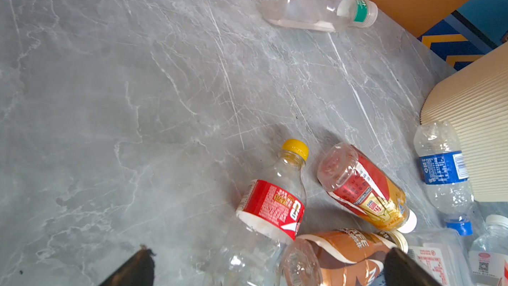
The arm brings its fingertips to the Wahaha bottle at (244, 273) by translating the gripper 0.019 m to the left, 0.094 m down and 0.060 m forward.
